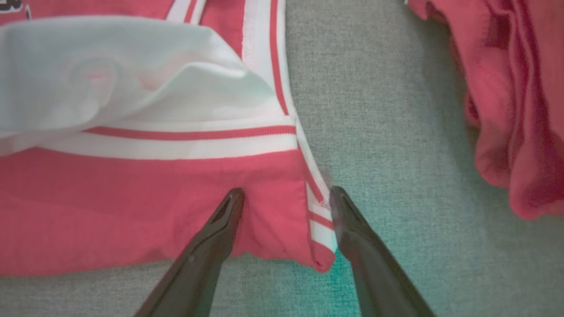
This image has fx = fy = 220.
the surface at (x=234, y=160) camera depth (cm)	10.0
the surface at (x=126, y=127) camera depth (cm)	10.1
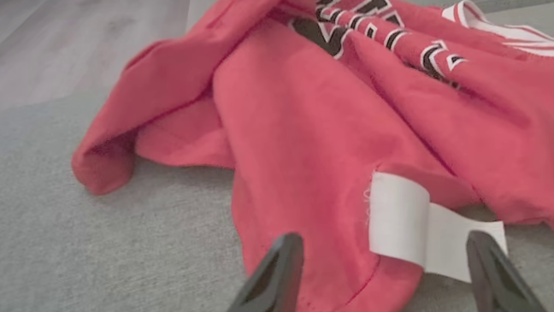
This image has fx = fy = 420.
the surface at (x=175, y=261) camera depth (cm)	17.2
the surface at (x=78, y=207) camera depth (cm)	21.7
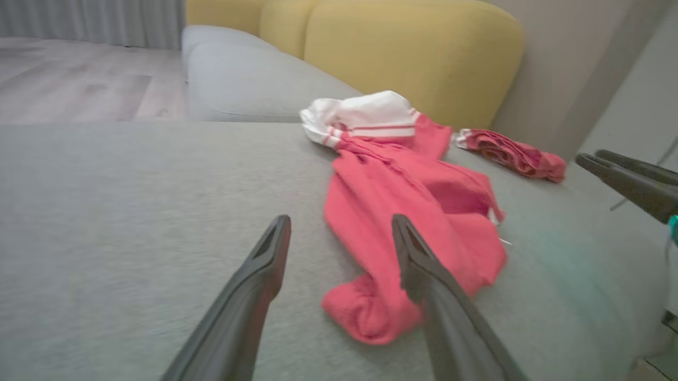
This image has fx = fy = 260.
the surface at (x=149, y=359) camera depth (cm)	12.2
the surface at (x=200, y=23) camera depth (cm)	218.5
